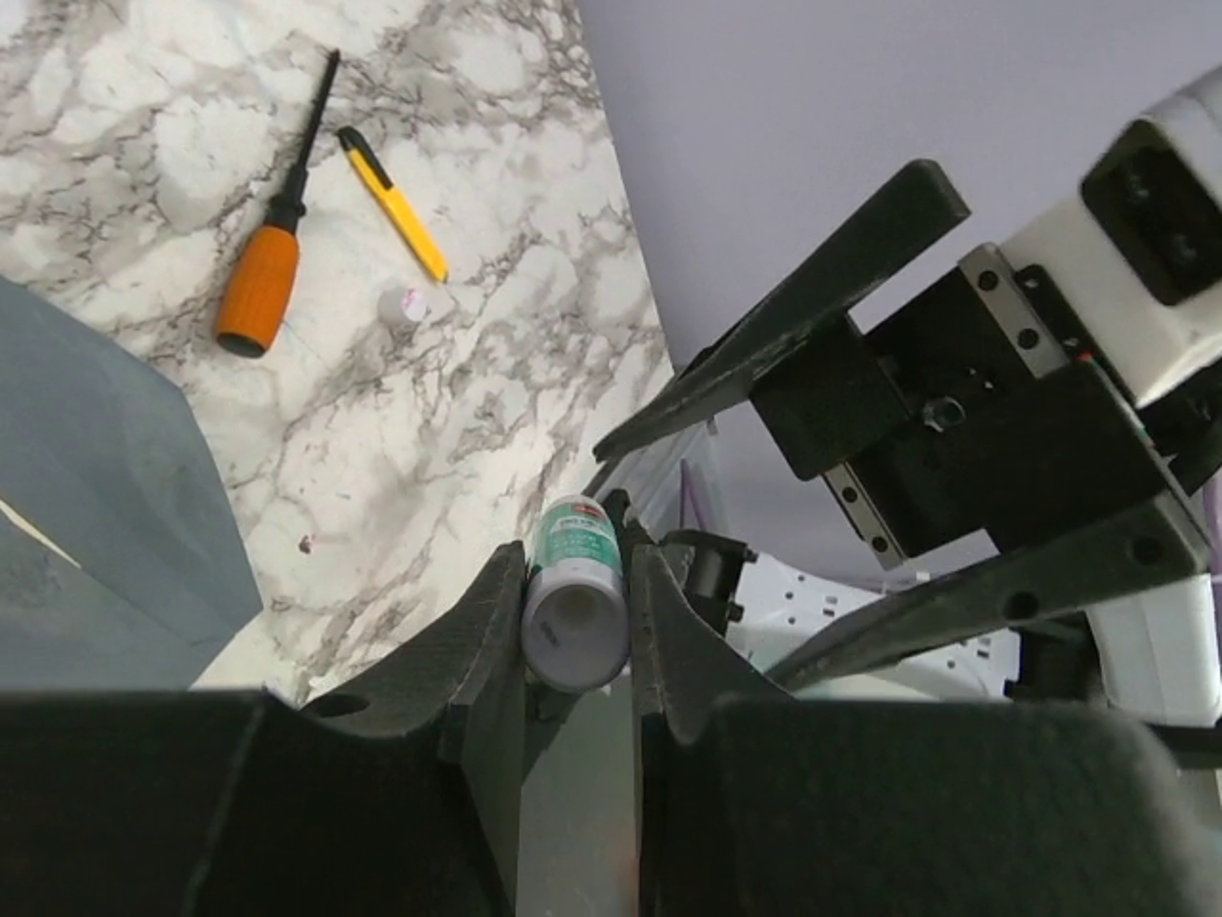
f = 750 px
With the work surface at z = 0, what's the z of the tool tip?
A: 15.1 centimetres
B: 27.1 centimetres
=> B
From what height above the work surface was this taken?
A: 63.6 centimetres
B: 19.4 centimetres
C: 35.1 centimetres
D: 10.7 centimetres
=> C
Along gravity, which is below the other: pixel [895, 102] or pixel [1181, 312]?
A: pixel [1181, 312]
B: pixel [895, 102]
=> B
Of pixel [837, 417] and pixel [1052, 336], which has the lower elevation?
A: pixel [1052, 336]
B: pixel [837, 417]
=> B
